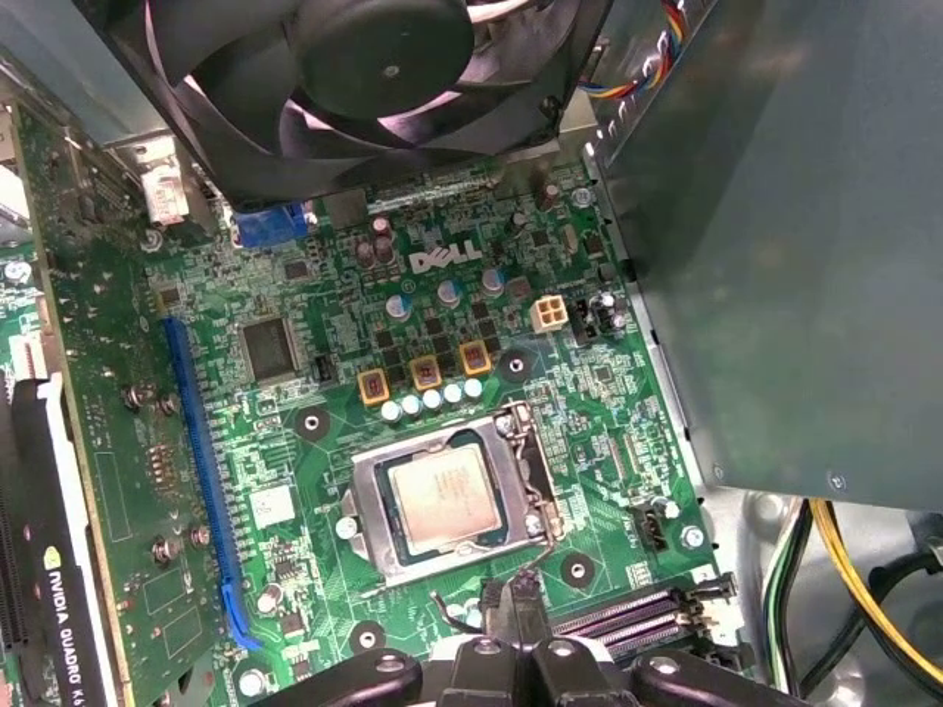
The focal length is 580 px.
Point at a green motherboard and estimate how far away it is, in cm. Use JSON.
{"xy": [339, 352], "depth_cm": 20.8}
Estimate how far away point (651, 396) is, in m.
0.216
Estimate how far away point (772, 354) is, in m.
0.161
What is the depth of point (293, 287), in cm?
21.0
